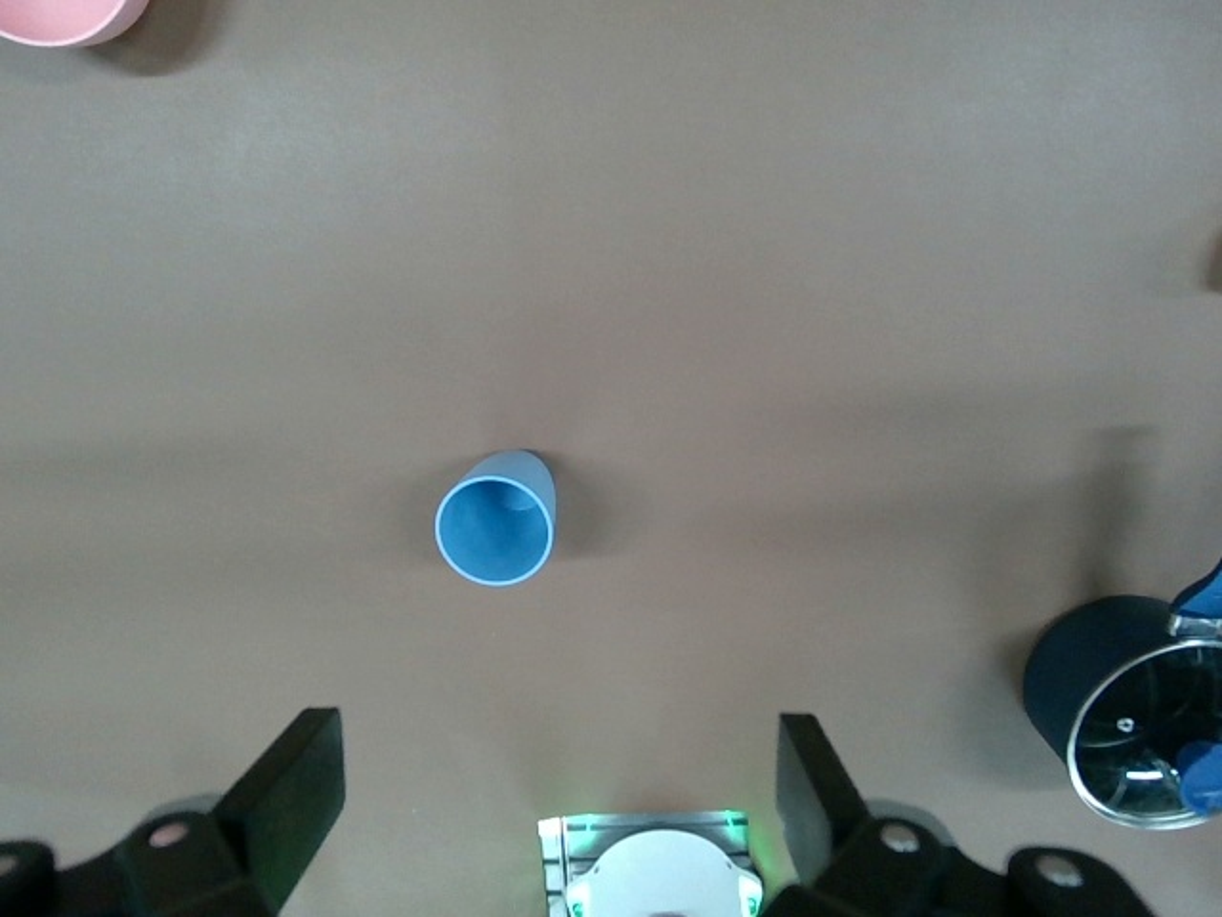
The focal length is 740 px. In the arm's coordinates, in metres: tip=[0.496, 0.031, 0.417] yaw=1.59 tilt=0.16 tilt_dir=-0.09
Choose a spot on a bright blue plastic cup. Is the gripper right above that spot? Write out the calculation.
Bright blue plastic cup: pixel (499, 514)
Where the gripper would land: (605, 390)
Offset right in the picture ≈ -0.084 m
Offset up in the picture ≈ -0.094 m
Picture right, in the arm's axes = (cos(yaw), sin(yaw)) = (cos(1.59), sin(1.59)) = (-0.019, 1.000)
Picture up, in the arm's axes = (-sin(yaw), cos(yaw)) = (-1.000, -0.019)
Move = offset right × picture right + offset up × picture up = -0.084 × (-0.019, 1.000) + (-0.094) × (-1.000, -0.019) = (0.096, -0.082) m
Target = tip + move = (0.496, 0.031) + (0.096, -0.082) = (0.592, -0.051) m
Length of the move = √(0.096² + (-0.082)²) = 0.126 m
Lined up (within 0.02 m)? 0.126 ≥ 0.02, so no
